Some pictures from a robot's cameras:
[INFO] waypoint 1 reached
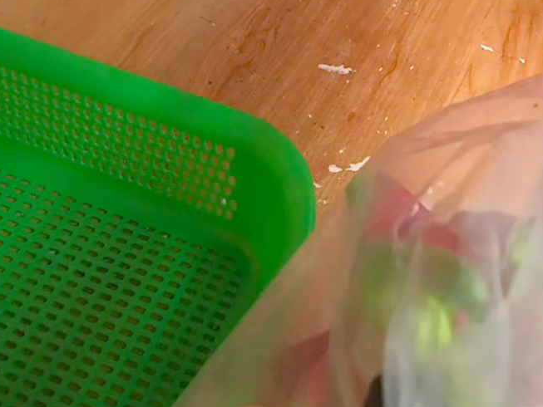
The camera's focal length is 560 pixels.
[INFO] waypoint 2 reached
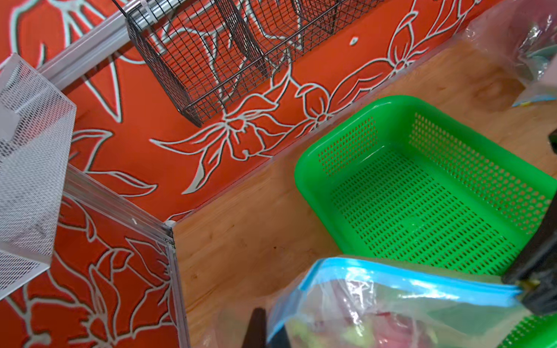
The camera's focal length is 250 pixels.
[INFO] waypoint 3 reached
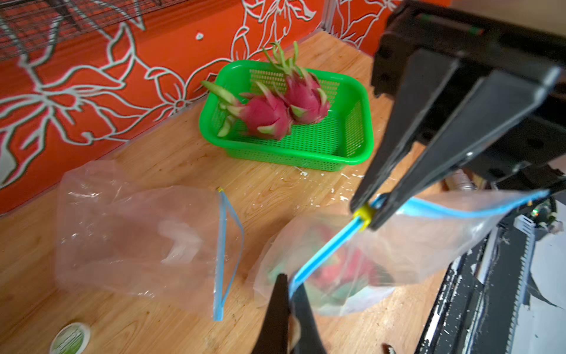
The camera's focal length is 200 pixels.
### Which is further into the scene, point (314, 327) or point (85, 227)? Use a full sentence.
When point (314, 327) and point (85, 227) are compared by camera distance, the farther is point (85, 227).

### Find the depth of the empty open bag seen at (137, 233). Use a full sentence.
The camera sees the empty open bag seen at (137, 233) at a depth of 39.1 centimeters.

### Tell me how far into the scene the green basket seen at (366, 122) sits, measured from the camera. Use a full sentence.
As far as I can tell, the green basket seen at (366, 122) is 44.9 centimeters from the camera.

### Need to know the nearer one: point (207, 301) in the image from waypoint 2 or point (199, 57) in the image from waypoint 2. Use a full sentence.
Between point (207, 301) in the image from waypoint 2 and point (199, 57) in the image from waypoint 2, the lens is nearest to point (199, 57) in the image from waypoint 2.

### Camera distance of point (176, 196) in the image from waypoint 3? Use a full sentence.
The image puts point (176, 196) in the image from waypoint 3 at a depth of 43.3 centimeters.

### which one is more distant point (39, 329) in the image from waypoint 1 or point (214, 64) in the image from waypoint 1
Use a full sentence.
Of the two, point (39, 329) in the image from waypoint 1 and point (214, 64) in the image from waypoint 1, the farther is point (214, 64) in the image from waypoint 1.

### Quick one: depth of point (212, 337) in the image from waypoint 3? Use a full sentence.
The depth of point (212, 337) in the image from waypoint 3 is 32.5 centimeters.

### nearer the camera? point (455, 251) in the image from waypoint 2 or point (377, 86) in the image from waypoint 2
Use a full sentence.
When point (455, 251) in the image from waypoint 2 and point (377, 86) in the image from waypoint 2 are compared by distance to the camera, the closer is point (455, 251) in the image from waypoint 2.

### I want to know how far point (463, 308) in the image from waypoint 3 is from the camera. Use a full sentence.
Along the camera's viewing axis, point (463, 308) in the image from waypoint 3 is 37.5 centimeters out.

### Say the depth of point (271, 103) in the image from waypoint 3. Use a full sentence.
Measured from the camera, point (271, 103) in the image from waypoint 3 is 44.5 centimeters away.

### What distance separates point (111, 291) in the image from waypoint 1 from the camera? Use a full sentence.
Point (111, 291) in the image from waypoint 1 lies at roughly 40.6 centimeters from the camera.

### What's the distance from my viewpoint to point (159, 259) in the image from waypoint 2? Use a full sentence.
Seen from the camera, point (159, 259) in the image from waypoint 2 lies at a depth of 56.8 centimeters.

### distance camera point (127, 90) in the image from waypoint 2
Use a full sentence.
The camera is separated from point (127, 90) in the image from waypoint 2 by 40.7 centimeters.

